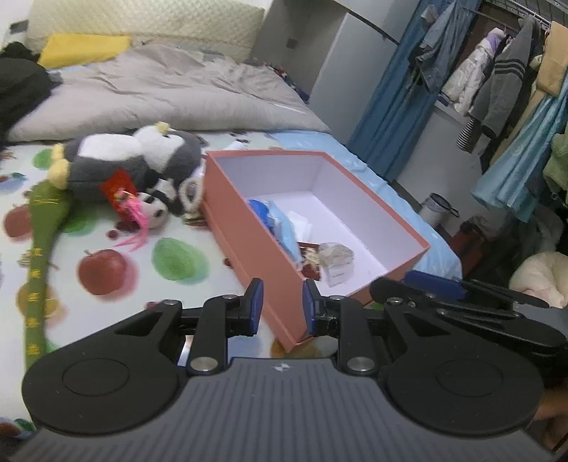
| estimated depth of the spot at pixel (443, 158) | 6.7 feet |
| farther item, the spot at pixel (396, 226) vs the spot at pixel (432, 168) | the spot at pixel (432, 168) |
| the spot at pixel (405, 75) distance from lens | 6.5 feet |
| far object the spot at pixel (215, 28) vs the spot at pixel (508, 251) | the spot at pixel (215, 28) |
